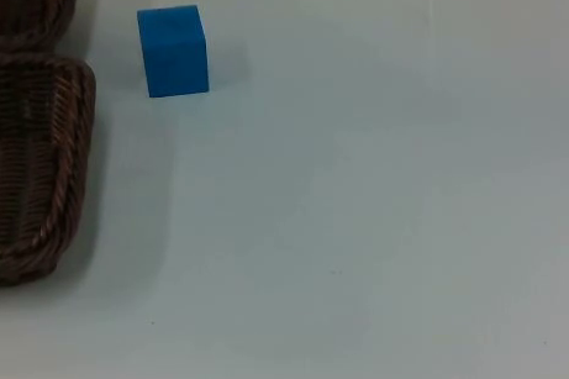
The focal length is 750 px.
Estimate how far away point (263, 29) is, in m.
0.677
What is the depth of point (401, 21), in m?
0.687
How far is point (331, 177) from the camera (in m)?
0.555
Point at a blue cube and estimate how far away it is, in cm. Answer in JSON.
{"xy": [173, 51], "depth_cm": 57.9}
